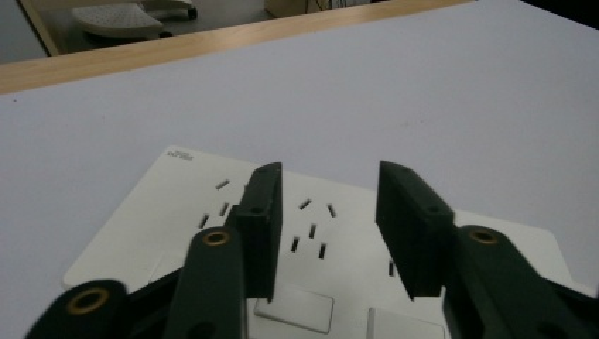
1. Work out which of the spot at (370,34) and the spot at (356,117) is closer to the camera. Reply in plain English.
The spot at (356,117), by the look of it.
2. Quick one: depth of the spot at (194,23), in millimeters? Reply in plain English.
I'd say 1862 mm.
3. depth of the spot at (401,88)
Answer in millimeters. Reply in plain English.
288 mm from the camera.
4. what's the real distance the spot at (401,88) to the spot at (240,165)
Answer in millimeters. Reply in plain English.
Just about 191 mm.
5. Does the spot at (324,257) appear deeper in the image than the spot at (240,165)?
no
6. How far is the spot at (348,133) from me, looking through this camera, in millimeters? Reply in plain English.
The depth is 235 mm.
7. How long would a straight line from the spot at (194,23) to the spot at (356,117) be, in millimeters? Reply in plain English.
Straight line: 1950 mm.
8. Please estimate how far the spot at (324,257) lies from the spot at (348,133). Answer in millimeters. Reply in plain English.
Approximately 123 mm.
